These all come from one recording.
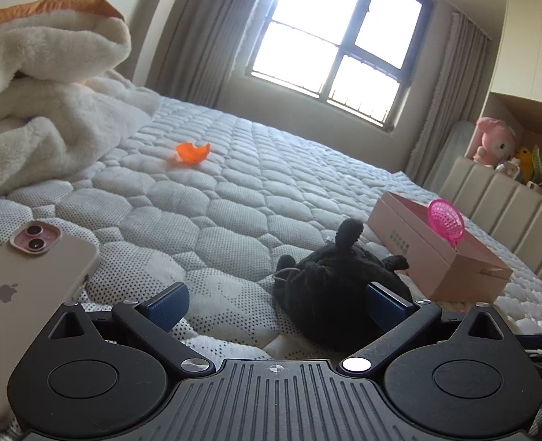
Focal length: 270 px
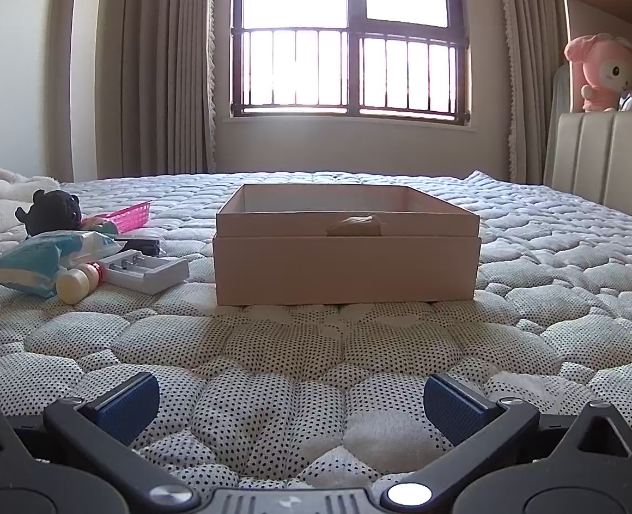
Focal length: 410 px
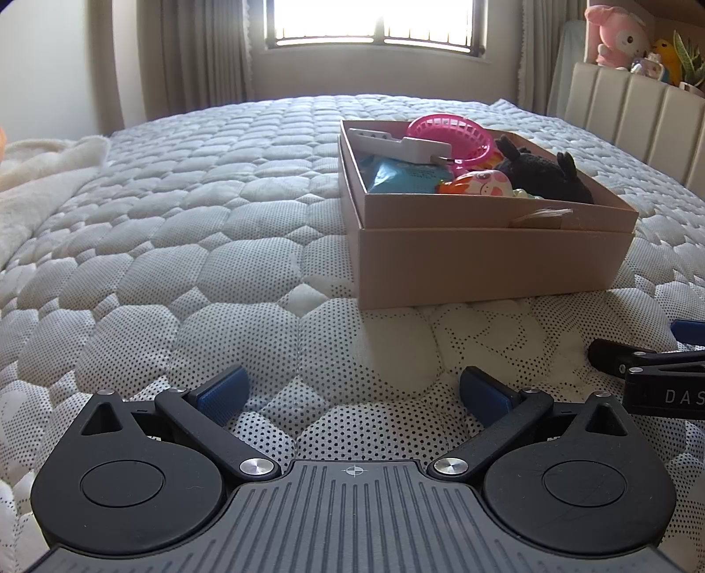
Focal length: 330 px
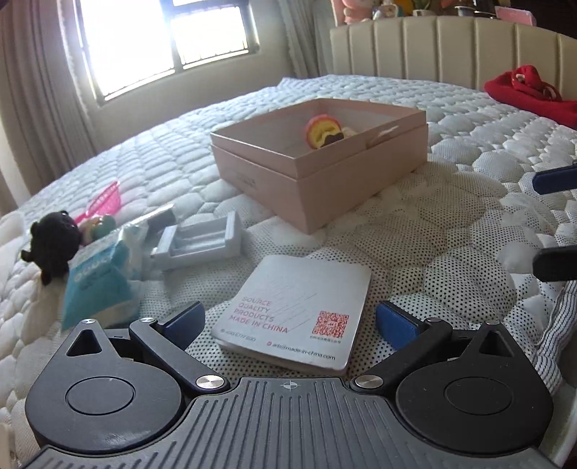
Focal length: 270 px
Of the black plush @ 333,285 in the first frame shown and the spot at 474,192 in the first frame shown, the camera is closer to the black plush @ 333,285 in the first frame shown.
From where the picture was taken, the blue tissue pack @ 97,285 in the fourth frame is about 0.16 meters away.
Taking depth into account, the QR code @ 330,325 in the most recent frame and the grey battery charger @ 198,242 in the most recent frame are 0.14 meters apart.
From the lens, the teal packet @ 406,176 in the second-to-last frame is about 0.20 meters away.
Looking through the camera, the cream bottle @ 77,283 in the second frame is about 0.28 meters away.
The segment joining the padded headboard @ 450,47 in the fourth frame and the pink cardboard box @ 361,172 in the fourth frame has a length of 1.09 meters.
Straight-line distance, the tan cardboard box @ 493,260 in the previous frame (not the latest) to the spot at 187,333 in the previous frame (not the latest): 0.17 meters.
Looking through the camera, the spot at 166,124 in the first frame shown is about 0.62 meters away.
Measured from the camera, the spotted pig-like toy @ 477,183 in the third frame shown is 0.18 meters away.
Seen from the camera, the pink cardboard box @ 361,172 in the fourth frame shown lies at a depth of 0.23 meters.
